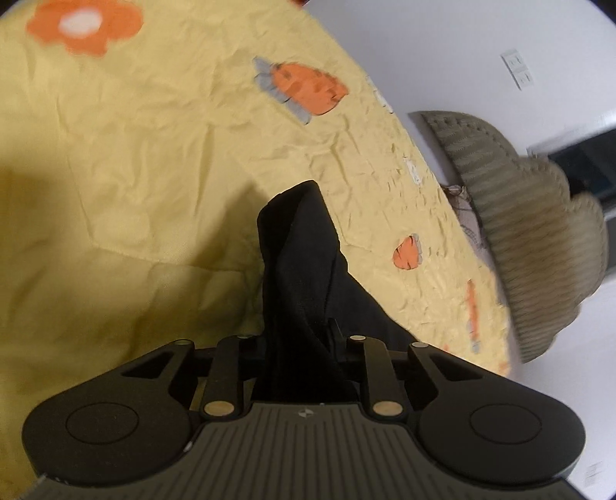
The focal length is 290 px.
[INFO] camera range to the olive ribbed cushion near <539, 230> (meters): 1.097
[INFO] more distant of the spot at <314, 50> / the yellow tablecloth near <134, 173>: spot at <314, 50>
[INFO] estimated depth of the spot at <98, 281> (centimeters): 11.1
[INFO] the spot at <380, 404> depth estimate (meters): 0.062
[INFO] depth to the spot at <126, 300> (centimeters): 12.0
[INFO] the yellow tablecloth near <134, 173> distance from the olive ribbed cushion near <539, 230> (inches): 64.1
